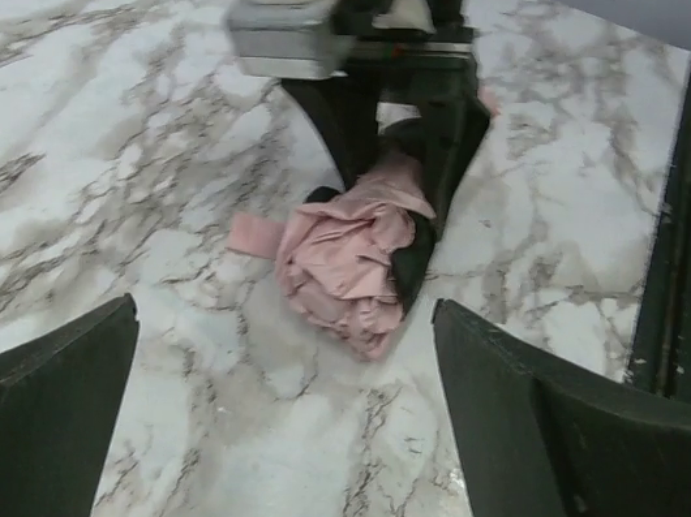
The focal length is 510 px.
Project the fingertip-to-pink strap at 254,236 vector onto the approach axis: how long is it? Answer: Roughly 12.7 centimeters.
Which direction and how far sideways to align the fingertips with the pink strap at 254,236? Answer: Left by 2.5 centimeters.
